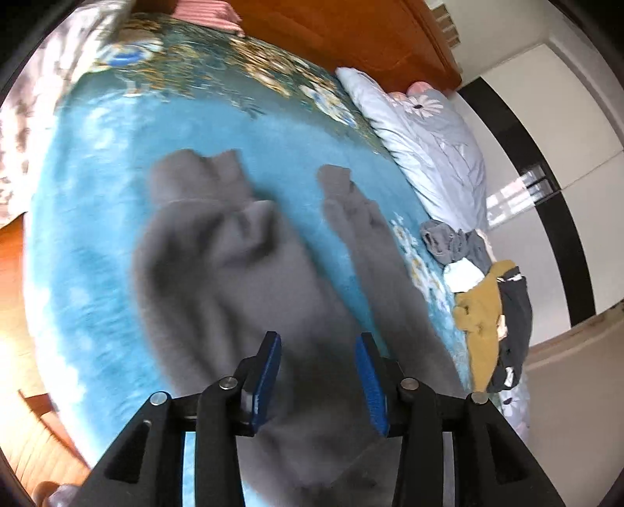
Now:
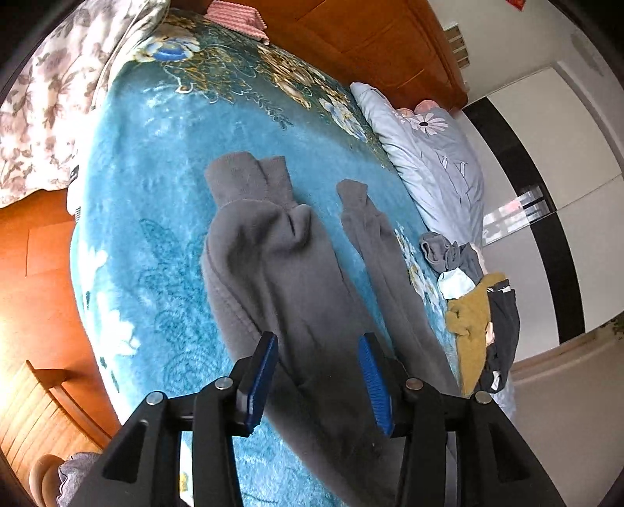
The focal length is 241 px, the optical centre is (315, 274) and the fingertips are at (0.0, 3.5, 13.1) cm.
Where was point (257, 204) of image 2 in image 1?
[195, 204]
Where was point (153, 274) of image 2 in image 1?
[91, 311]
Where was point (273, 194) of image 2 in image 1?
[225, 193]
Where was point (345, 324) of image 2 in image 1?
[326, 335]
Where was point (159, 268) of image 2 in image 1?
[96, 304]
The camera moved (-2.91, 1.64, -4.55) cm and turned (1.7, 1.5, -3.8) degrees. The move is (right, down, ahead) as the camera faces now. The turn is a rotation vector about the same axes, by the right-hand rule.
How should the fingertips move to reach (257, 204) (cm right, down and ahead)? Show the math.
In image 1: (195, 204)
Lens distortion: too large to triangulate
Depth ≈ 15.9 cm
Right of the camera ≈ -4.0 cm
Down from the camera ≈ -4.9 cm
Offset = (right, down, depth) - fingertips = (-4.0, -4.9, 15.9) - (0.0, 3.5, 13.1) = (-4.0, -8.4, 2.8) cm
Between the fingers? no
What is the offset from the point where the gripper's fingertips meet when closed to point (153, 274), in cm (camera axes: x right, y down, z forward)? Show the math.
In image 1: (91, 311)
Lens distortion: too large to triangulate
Depth ≈ 13.7 cm
Right of the camera ≈ -11.1 cm
Down from the camera ≈ 0.0 cm
Offset = (right, down, depth) - fingertips = (-11.1, 0.0, 13.7) - (0.0, 3.5, 13.1) = (-11.1, -3.5, 0.6) cm
Between the fingers? no
